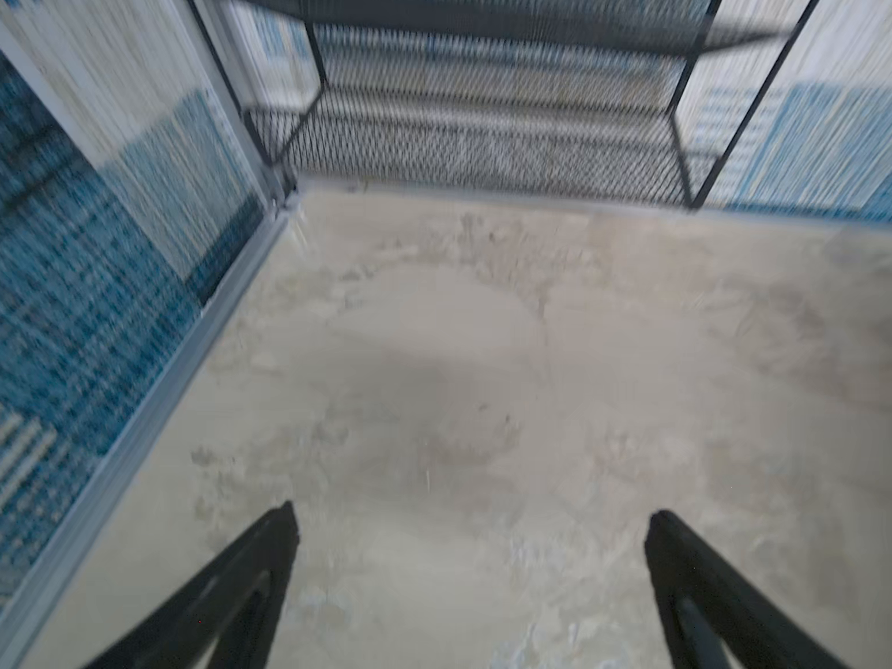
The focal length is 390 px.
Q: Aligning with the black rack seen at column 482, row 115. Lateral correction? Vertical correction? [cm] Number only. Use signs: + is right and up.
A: +0.8, +7.9
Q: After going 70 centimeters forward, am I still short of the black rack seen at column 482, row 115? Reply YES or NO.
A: NO.
